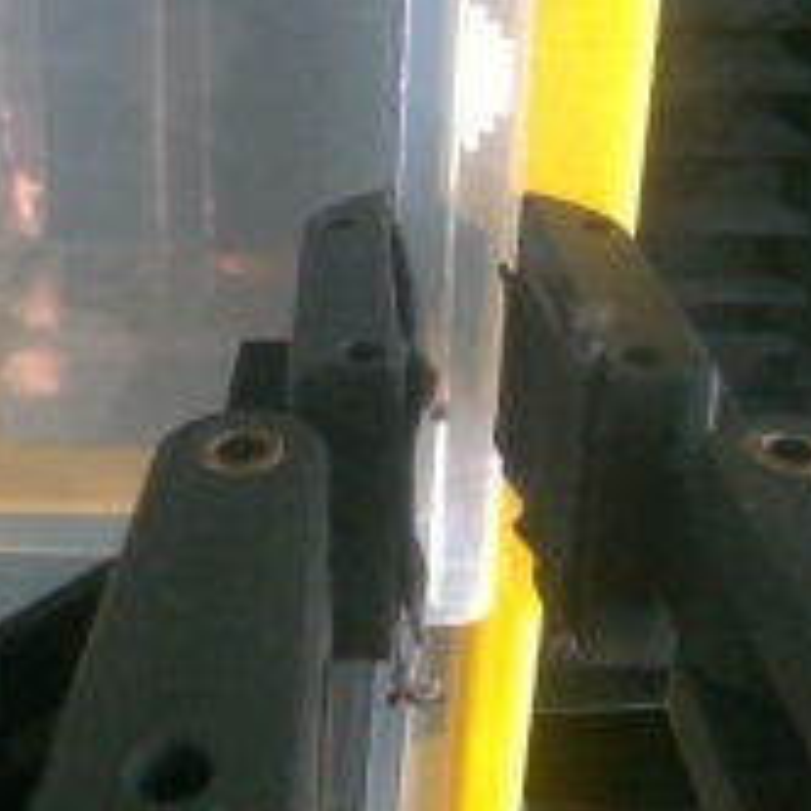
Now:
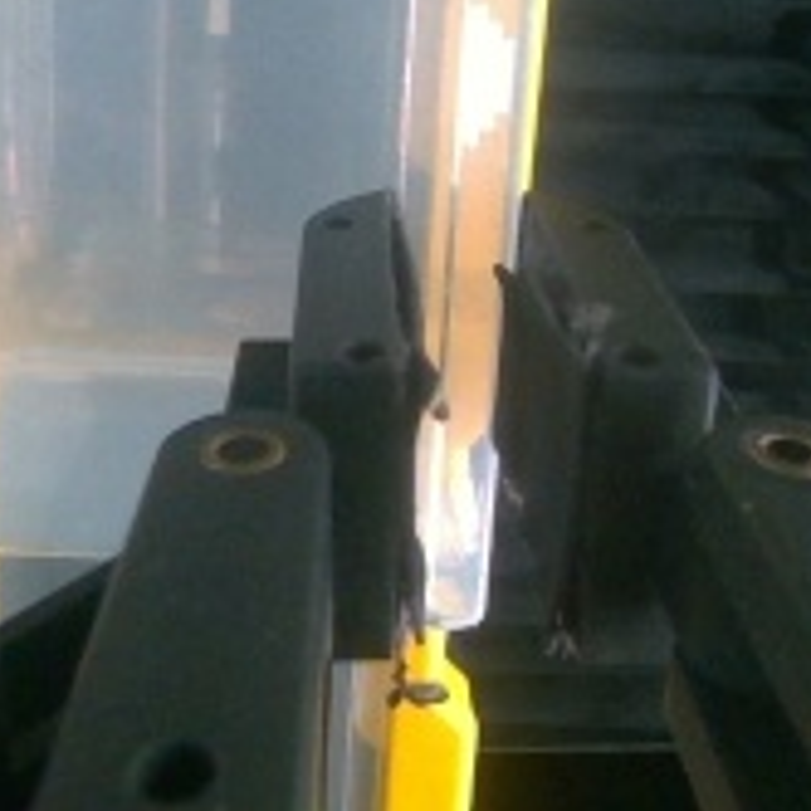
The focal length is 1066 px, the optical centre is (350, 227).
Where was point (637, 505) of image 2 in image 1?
on the gripper
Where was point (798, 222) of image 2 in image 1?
out of view
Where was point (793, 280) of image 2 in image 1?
out of view
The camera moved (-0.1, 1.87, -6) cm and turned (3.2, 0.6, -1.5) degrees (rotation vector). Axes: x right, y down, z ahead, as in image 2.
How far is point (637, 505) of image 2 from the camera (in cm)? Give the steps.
Match in image 1: it moves with the camera, so can't triangulate
Depth ≈ 8.1 cm
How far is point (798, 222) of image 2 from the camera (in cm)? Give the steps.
Match in image 1: out of view, so can't triangulate
Depth ≈ 198.1 cm
